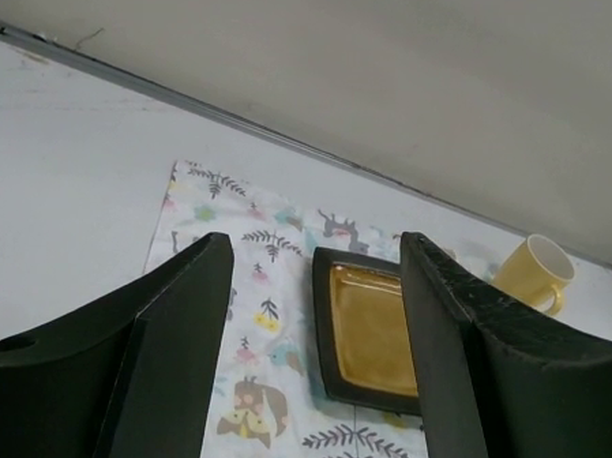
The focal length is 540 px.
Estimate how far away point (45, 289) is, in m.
0.464
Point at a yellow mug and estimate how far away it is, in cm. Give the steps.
Pixel: (537, 271)
Opposite edges: (511, 256), (563, 285)
Size in pixels = √((563 − 511)² + (285 − 256)²) = 60 px
True size ≈ 7.6 cm
Distance from the camera = focal length × true size ÷ size in pixels = 540 × 7.6 ÷ 60 = 68.4 cm
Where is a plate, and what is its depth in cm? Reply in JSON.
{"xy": [364, 352], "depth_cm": 57.6}
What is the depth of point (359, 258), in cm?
65.4
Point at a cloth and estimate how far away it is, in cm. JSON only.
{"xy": [273, 424], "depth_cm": 47.5}
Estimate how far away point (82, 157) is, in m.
0.590
